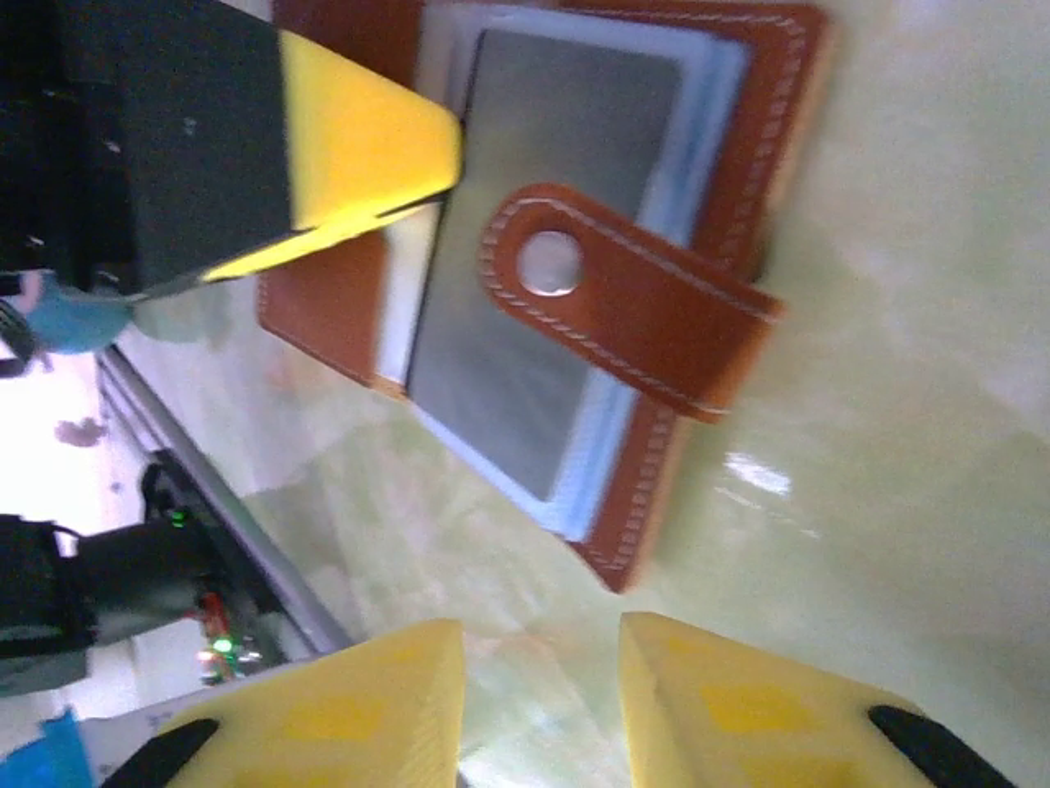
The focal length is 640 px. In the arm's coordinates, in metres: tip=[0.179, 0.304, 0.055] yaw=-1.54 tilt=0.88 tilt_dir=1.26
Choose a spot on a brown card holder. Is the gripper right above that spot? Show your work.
Brown card holder: pixel (789, 36)
Where the gripper would land: (713, 557)
Error right in the picture ≈ 0.017 m
Error up in the picture ≈ 0.086 m
Picture right, in the arm's axes = (cos(yaw), sin(yaw)) = (cos(-1.54), sin(-1.54)) = (0.031, -1.000)
Picture up, in the arm's axes = (-sin(yaw), cos(yaw)) = (1.000, 0.031)
Move = error right × picture right + error up × picture up = 0.017 × (0.031, -1.000) + 0.086 × (1.000, 0.031) = (0.087, -0.014) m
New position = tip + move = (0.179, 0.304) + (0.087, -0.014) = (0.266, 0.290) m
Length of the move = √(0.087² + (-0.014)²) = 0.088 m
Lined up (within 0.02 m)? 0.088 ≥ 0.02, so no
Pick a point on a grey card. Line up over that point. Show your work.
Grey card: pixel (570, 114)
Where the gripper would land: (713, 557)
Error right in the picture ≈ -0.024 m
Error up in the picture ≈ 0.083 m
Picture right, in the arm's axes = (cos(yaw), sin(yaw)) = (cos(-1.54), sin(-1.54)) = (0.031, -1.000)
Picture up, in the arm's axes = (-sin(yaw), cos(yaw)) = (1.000, 0.031)
Move = error right × picture right + error up × picture up = -0.024 × (0.031, -1.000) + 0.083 × (1.000, 0.031) = (0.082, 0.027) m
New position = tip + move = (0.179, 0.304) + (0.082, 0.027) = (0.261, 0.331) m
Length of the move = √(0.082² + 0.027²) = 0.086 m
Lined up before moving (within 0.02 m)? 0.086 ≥ 0.02, so no
